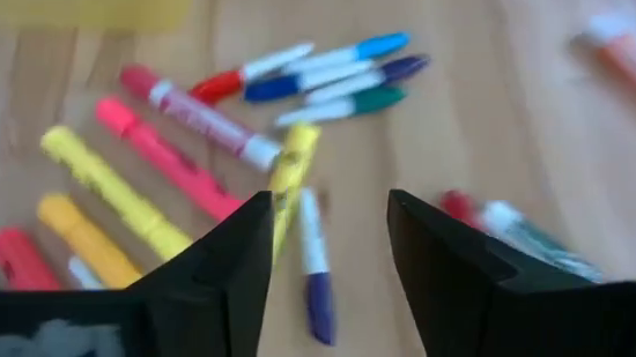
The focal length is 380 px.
[request] If a spotlight sweeping sideways lit the red marker at (17, 257) first and then the purple-capped marker at (400, 68), which way was it moving, left or right?
[reply] right
[request] Counting the red marker at (17, 257) and the yellow highlighter at (300, 144), how many lie further left in the image than the yellow highlighter at (300, 144): one or none?
[reply] one
[request] To move the view from the yellow highlighter at (300, 144) over to the purple-capped marker at (400, 68), should the camera pan right or left?
[reply] right
[request] As the wrist camera sees it, which direction, left or right, takes the gripper away from contact with the yellow-capped marker at (91, 245)?
[reply] right
[request] To back off from the yellow-capped marker at (91, 245), should the gripper head right or left in the camera's view?
[reply] right
